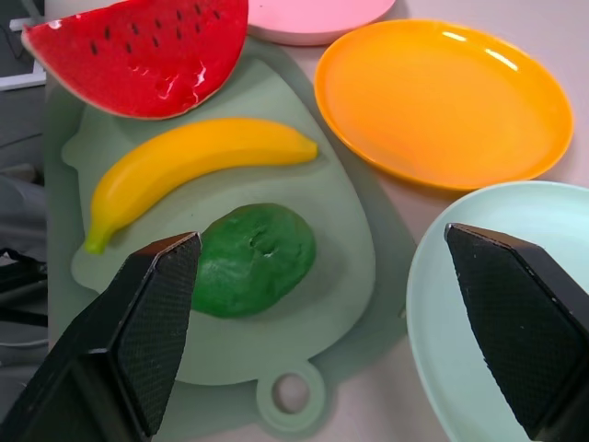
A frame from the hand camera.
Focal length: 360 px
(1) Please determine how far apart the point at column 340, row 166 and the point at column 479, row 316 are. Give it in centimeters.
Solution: Straight line: 18.5 cm.
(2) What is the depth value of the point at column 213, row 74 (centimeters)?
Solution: About 28.0 cm.
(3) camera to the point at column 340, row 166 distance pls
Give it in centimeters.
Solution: About 26.0 cm.
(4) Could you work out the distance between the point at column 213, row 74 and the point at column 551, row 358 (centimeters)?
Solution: My estimate is 27.8 cm.
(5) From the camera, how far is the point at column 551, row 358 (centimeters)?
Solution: Its depth is about 6.3 cm.
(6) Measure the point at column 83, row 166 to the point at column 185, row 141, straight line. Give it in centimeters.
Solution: Looks like 8.2 cm.
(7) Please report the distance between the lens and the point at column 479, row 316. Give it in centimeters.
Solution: The depth is 8.5 cm.
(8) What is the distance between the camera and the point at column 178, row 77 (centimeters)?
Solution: Somewhere near 26.5 cm.
